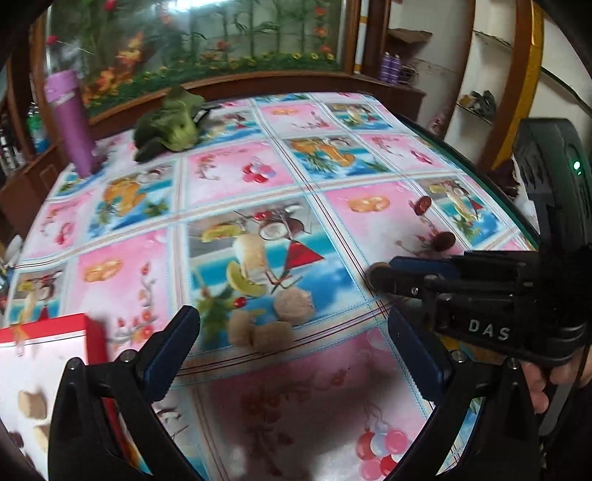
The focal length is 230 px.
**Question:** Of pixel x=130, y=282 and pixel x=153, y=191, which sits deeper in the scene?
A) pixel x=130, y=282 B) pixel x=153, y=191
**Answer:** B) pixel x=153, y=191

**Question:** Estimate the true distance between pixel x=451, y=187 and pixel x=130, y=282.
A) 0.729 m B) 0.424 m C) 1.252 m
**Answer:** B) 0.424 m

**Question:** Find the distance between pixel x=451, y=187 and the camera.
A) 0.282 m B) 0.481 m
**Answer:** A) 0.282 m

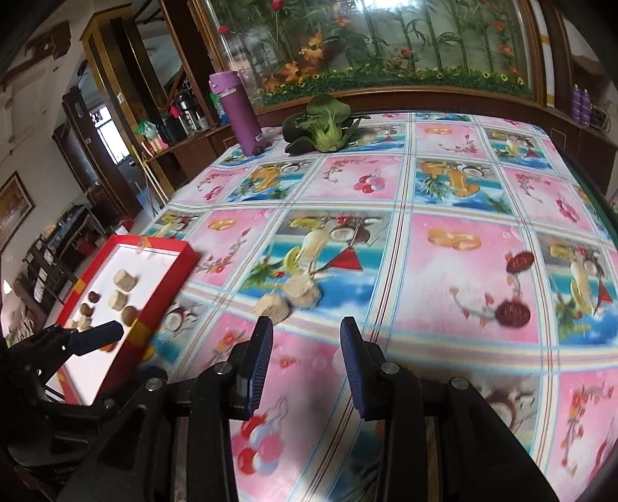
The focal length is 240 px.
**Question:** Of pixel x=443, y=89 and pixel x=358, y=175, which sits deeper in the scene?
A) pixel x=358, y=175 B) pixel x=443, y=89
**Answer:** B) pixel x=443, y=89

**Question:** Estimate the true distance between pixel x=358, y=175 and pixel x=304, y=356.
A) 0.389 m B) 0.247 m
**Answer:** B) 0.247 m

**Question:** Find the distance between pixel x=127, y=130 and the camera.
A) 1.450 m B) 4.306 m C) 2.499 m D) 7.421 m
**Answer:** A) 1.450 m

